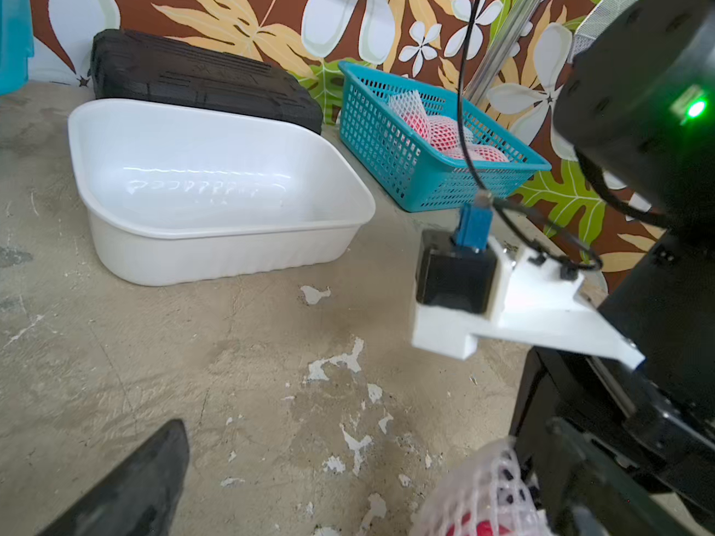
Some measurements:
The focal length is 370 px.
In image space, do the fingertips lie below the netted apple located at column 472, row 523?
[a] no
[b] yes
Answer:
a
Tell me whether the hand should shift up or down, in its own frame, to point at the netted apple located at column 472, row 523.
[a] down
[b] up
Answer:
a
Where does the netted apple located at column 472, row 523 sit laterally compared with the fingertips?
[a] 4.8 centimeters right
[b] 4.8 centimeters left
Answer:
a
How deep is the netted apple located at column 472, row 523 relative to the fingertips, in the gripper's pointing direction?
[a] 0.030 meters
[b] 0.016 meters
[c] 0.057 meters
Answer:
a
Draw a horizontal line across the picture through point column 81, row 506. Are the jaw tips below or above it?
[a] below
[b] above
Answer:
b
